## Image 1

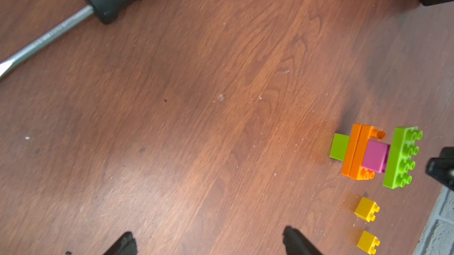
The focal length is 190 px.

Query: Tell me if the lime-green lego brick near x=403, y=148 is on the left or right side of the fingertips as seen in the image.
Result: Right.
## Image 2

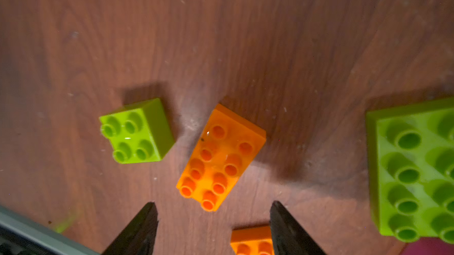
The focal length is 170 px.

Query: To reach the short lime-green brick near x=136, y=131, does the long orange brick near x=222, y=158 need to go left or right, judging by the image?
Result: Left.
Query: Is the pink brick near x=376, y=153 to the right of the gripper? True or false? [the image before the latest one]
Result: True.
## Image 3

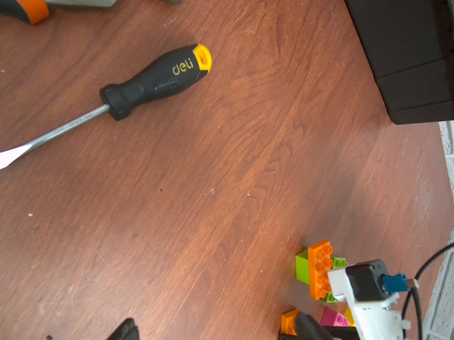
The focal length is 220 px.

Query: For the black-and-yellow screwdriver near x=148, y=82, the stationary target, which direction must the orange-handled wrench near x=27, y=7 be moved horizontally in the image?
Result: Right.
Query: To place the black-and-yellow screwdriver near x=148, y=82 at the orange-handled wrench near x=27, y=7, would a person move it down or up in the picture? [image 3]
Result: Up.
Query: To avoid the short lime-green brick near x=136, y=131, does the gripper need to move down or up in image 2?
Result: Down.
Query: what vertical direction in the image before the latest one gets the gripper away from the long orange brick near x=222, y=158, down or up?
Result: Down.
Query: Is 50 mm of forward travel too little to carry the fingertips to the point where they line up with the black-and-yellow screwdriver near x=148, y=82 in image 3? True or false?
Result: True.
